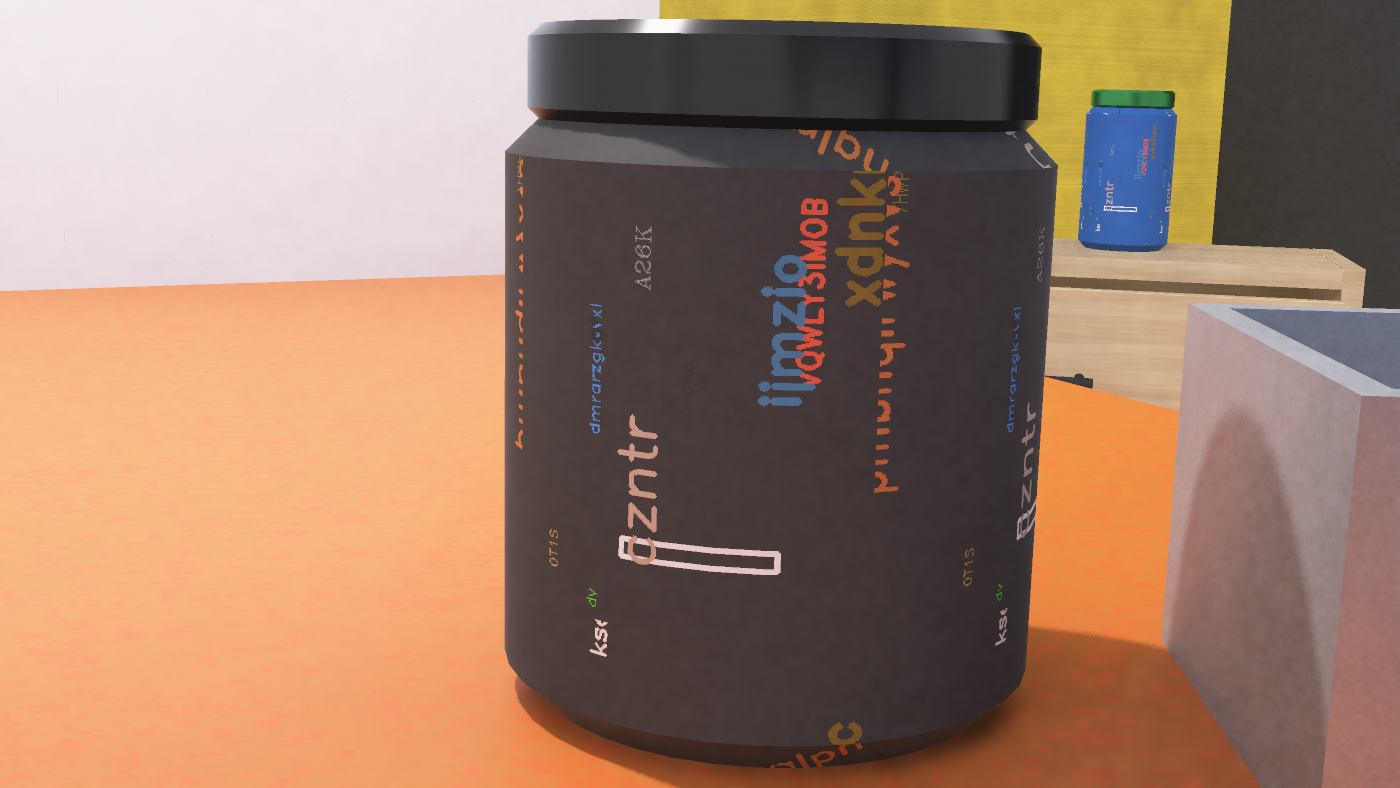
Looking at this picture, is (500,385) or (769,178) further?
(500,385)

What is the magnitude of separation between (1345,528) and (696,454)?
8.7 centimetres

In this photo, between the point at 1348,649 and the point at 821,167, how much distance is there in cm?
9.4

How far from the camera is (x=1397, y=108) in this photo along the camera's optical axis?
2375 mm

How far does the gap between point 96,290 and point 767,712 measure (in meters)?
0.61

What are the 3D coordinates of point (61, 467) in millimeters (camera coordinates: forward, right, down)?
(416, -165, 19)

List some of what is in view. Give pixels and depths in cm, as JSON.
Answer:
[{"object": "jar", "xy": [774, 382], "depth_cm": 22.5}]

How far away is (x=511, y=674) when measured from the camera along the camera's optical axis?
278mm

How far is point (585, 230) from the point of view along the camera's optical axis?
0.761 feet

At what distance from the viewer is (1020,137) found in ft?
0.80

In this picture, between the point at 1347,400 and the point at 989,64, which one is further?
the point at 989,64

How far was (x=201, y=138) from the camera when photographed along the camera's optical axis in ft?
2.54

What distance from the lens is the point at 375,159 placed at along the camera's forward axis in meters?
0.81

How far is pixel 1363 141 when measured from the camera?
2393 millimetres

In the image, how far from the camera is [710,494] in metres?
0.23

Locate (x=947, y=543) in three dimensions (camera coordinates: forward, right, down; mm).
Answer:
(237, 36, 22)

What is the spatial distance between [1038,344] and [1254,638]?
0.181 ft
